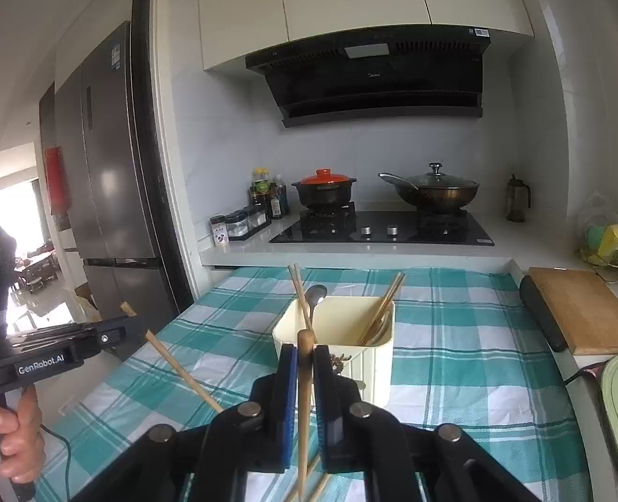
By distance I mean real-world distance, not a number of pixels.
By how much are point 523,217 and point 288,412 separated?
4.140 ft

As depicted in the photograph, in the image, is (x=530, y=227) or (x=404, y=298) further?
(x=530, y=227)

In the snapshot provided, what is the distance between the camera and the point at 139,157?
87.8cm

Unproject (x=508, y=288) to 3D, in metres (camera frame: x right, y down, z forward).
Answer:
(0.512, 0.084, 0.610)

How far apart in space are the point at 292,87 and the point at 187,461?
1258 millimetres

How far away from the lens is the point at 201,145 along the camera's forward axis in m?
0.993

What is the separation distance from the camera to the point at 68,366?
111 millimetres

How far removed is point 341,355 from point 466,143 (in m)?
1.152

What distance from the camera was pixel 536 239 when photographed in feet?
2.476

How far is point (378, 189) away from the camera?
1.283 m

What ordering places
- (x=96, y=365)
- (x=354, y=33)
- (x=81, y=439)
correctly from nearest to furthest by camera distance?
(x=81, y=439), (x=354, y=33), (x=96, y=365)

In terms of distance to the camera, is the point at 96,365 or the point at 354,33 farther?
the point at 96,365

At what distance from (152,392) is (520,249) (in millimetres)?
994

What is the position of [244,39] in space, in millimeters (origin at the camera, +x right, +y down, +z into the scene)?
(-236, -810, 863)

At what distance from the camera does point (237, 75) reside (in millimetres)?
1138

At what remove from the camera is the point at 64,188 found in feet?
3.909

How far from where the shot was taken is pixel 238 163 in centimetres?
123.6

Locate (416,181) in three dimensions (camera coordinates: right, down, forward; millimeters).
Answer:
(352, -233, 889)

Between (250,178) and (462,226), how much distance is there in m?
0.951

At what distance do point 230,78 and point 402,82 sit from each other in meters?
0.749

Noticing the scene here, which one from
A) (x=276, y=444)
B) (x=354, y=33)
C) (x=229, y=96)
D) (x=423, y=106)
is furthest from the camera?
(x=229, y=96)

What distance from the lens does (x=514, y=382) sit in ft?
1.120

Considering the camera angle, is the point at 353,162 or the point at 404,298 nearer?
the point at 404,298
